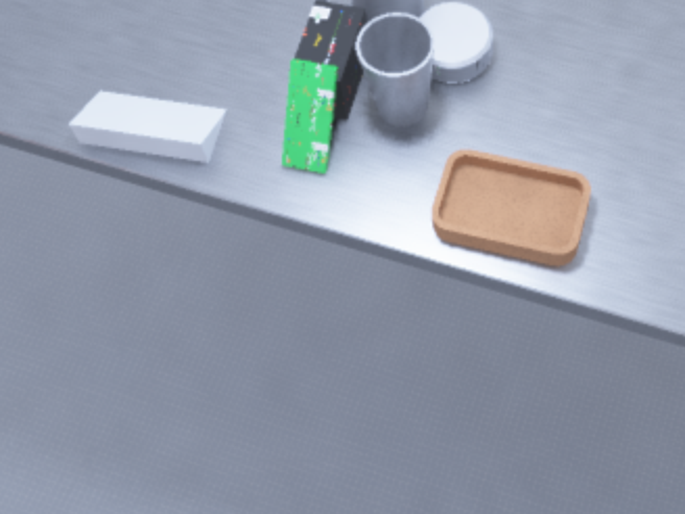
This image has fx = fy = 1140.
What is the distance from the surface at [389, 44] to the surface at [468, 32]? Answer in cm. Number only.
9.2
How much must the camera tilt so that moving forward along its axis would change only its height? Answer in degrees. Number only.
28
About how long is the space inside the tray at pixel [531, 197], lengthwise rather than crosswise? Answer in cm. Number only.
13.0
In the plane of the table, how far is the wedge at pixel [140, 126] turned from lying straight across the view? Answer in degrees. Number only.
14
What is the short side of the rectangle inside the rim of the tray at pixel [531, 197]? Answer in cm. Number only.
7.9
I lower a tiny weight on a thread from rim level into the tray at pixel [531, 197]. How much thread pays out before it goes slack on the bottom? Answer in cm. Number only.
1.8
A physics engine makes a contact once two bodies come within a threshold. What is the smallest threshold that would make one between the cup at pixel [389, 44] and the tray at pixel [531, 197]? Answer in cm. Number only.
6.2
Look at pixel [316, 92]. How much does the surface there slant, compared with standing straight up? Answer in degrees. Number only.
43
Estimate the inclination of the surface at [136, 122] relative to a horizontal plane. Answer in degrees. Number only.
28
